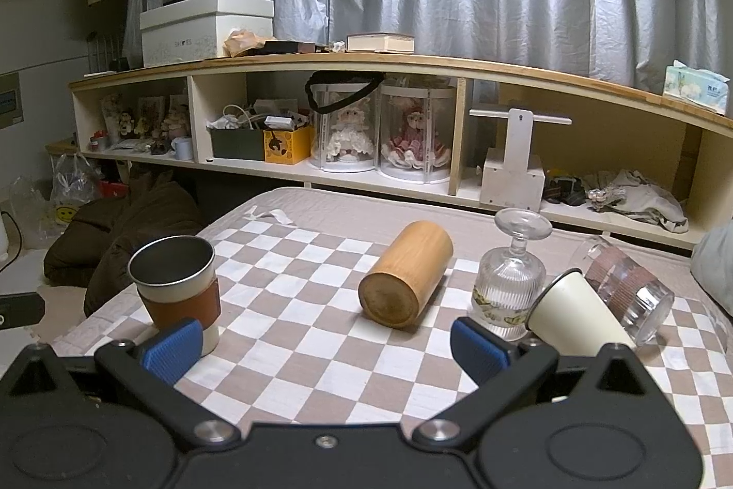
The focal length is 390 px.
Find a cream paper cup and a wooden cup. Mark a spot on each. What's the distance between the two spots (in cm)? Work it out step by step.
Cream paper cup: at (575, 319), depth ~ 29.3 cm
Wooden cup: at (407, 283), depth ~ 35.4 cm
Gap across the image ~ 15.5 cm
Depth gap = 35.4 - 29.3 = 6.1 cm
Distance = sqrt(gap across the image**2 + depth gap**2) = sqrt(15.5**2 + 6.1**2) = 16.7 cm
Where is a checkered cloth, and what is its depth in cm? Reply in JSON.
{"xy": [322, 363], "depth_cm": 34.5}
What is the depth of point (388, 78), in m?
0.86
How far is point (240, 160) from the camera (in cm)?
101.9
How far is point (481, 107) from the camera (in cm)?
72.9
